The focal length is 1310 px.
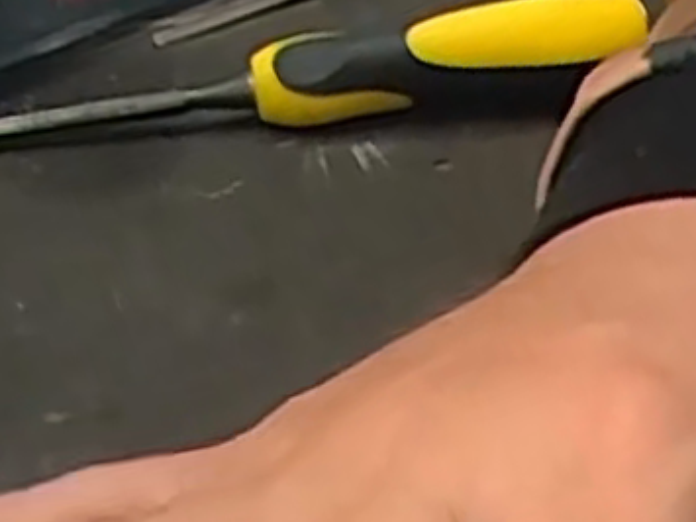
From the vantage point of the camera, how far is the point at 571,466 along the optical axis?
0.414ft

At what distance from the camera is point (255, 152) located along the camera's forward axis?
410 millimetres

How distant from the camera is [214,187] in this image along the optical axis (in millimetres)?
393

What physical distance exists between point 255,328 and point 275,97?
9.5 centimetres

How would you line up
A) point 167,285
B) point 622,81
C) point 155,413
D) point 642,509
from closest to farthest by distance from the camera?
point 642,509 < point 622,81 < point 155,413 < point 167,285

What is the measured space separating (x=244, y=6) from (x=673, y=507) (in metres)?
0.38

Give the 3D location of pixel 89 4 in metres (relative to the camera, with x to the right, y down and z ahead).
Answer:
(-0.093, -0.092, 0.473)

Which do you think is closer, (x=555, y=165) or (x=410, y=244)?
(x=555, y=165)

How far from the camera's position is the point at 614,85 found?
24.4cm

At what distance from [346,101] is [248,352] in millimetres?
104

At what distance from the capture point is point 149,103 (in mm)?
412

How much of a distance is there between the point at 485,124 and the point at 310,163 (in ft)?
0.19

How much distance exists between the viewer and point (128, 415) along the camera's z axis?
12.30 inches

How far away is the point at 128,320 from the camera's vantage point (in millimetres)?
341

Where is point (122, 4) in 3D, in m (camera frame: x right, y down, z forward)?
(-0.083, -0.094, 0.483)

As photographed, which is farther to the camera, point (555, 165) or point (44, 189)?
point (44, 189)

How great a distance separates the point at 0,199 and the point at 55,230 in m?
0.03

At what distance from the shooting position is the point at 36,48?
18.41 inches

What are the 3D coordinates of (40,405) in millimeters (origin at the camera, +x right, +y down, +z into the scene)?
(-73, 34, 316)

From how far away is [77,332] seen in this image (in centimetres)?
33.8

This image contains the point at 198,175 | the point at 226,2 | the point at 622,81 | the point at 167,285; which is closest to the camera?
the point at 622,81

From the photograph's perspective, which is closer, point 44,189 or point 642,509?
point 642,509

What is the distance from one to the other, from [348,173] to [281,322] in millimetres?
69
